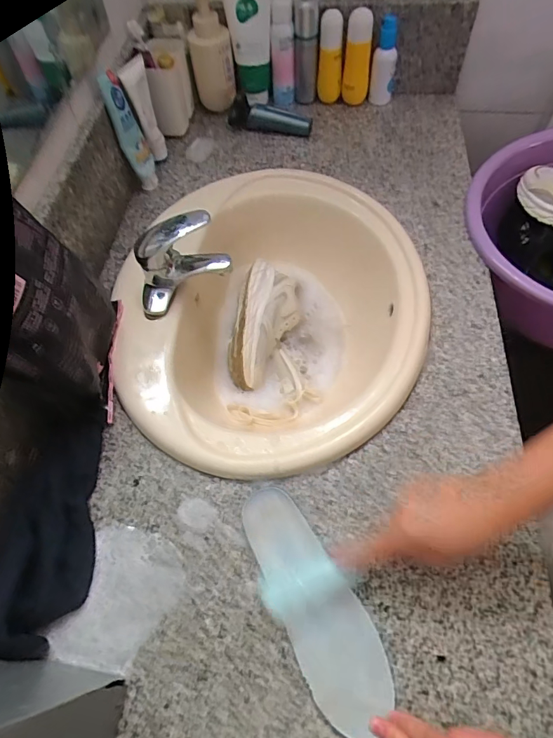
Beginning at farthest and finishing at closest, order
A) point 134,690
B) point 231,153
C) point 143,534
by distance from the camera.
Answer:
point 231,153 → point 143,534 → point 134,690

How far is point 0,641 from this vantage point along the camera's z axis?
405 millimetres

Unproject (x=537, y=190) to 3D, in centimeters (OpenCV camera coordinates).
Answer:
(44.3, -30.3, 74.1)

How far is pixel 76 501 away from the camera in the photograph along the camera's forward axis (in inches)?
19.61

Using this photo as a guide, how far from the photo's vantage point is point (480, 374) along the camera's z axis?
56.9 centimetres

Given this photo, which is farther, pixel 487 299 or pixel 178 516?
pixel 487 299

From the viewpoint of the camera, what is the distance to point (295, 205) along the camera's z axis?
0.76 meters

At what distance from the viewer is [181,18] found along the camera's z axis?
808 millimetres

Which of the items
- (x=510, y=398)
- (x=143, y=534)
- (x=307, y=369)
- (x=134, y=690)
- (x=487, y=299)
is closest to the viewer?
(x=134, y=690)

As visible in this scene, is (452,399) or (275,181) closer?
(452,399)

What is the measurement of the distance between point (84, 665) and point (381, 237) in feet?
2.26

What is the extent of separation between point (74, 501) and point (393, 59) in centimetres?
92.5

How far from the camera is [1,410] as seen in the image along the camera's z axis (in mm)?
483

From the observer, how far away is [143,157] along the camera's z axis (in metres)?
0.75

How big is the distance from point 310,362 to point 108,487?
36.1cm

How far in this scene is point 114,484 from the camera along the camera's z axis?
1.704 ft

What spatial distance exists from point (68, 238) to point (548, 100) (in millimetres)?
985

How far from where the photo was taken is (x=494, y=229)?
2.678 ft

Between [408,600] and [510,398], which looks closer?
[408,600]

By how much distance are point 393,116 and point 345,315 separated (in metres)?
0.43

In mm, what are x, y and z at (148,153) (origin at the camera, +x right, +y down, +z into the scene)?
(-222, -375, 758)

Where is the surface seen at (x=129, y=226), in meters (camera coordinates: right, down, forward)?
(-0.251, -0.243, 0.745)

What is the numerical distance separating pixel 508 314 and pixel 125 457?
1.997 ft
